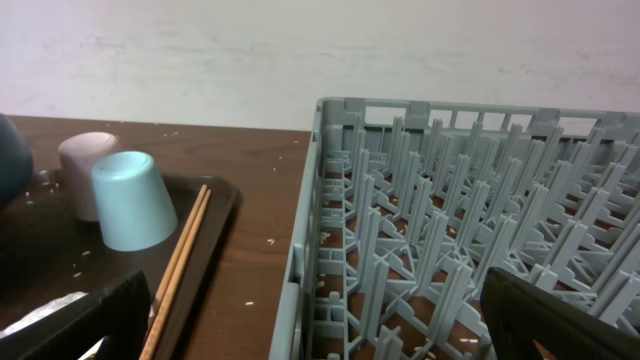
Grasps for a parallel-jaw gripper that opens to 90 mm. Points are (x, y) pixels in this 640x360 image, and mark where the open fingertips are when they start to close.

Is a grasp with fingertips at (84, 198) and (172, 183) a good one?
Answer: Yes

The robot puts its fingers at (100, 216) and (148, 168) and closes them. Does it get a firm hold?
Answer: Yes

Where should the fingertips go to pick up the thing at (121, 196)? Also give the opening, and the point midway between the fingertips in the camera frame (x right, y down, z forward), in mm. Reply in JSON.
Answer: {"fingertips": [[82, 204], [174, 181]], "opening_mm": 83, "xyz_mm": [-187, 14, 324]}

